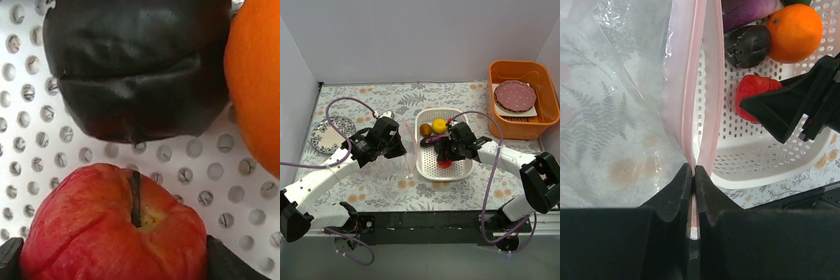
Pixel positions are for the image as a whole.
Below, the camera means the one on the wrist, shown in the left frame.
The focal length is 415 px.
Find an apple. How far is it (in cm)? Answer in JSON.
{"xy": [114, 275], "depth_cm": 10.9}
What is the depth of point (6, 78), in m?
0.180
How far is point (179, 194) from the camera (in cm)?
17.0
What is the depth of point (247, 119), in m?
0.101
